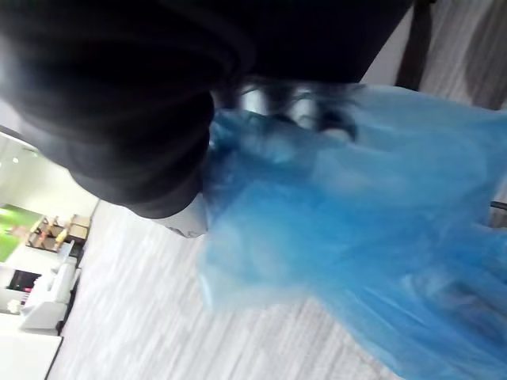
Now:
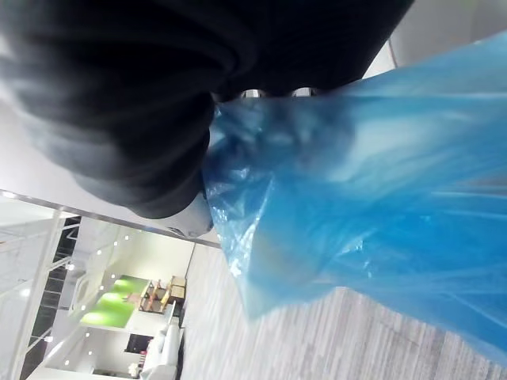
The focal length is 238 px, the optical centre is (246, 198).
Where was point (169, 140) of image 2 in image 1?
on the gripper
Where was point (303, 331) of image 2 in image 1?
[188, 268]
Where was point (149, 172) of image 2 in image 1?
on the gripper
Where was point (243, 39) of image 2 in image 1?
on the gripper
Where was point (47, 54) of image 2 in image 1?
on the gripper
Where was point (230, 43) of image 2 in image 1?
on the gripper
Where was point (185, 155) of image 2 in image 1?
on the gripper
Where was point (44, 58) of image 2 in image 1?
on the gripper
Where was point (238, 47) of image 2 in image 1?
on the gripper
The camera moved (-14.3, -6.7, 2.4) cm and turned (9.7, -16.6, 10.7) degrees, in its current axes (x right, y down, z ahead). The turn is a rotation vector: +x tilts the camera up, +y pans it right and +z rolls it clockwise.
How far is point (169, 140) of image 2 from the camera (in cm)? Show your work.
Match in image 1: it moves with the camera, so can't triangulate
Depth by eye ≈ 5.2 cm
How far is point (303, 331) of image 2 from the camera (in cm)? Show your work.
Match in image 1: (188, 268)
Lens distortion: small
Without the rotation = (188, 268) rotated by (-9.7, 16.6, -10.7) degrees = (275, 316)
Shift in x = 275 - 303 = -28 px
Pixels from centre = 275 - 246 = 29 px
Depth = (focal length · move right - pixels from centre · move ahead) / shift = (238 · (-14.3) - 29 · 2.4) / (-28) = (-3403.4 - 69.6) / (-28) = -3473 / (-28) = 124.0 cm
